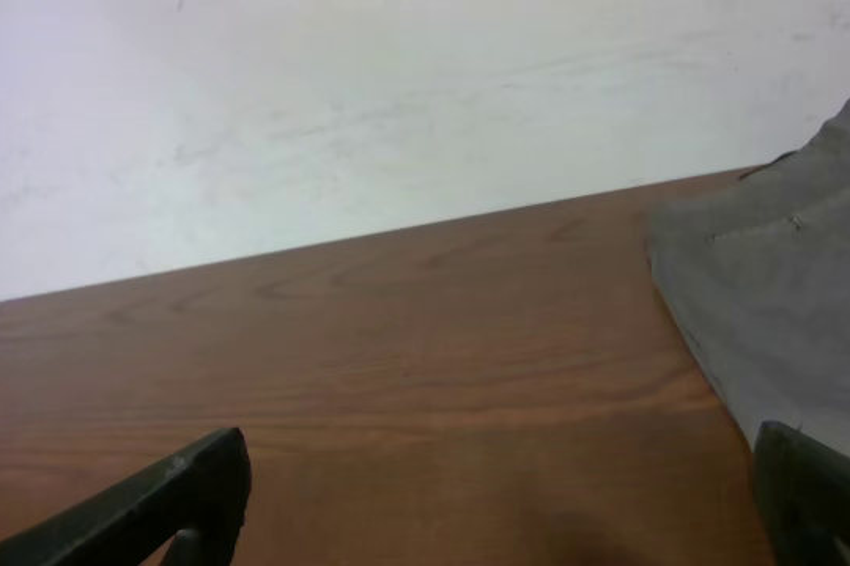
(1) What's the sideways correction so the jaws line up with the grey cloth at (827, 266)? Use a full sentence.
Solution: Laterally, the grey cloth at (827, 266) lies away from the gripper tips by 220 millimetres to the right.
(2) Distance of the grey cloth at (827, 266) from the lens? Use a full sentence.
Solution: From the lens, the grey cloth at (827, 266) is about 340 millimetres away.
